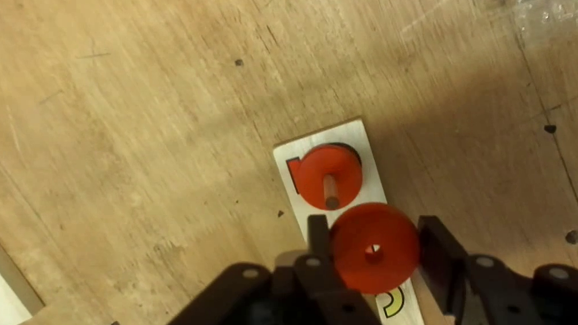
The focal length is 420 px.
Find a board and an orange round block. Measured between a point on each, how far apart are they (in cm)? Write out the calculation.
Board: pixel (399, 313), depth ≈ 27.0 cm
Orange round block: pixel (374, 236), depth ≈ 16.4 cm
Gap in the image plane ≈ 7.2 cm
Depth gap = 27.0 - 16.4 = 10.6 cm
Distance = √(gap in the image plane² + depth gap²) = √(7.2² + 10.6²) = 12.8 cm
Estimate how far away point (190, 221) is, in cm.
26.7
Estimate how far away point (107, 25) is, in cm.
23.6
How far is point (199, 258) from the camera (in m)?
0.274
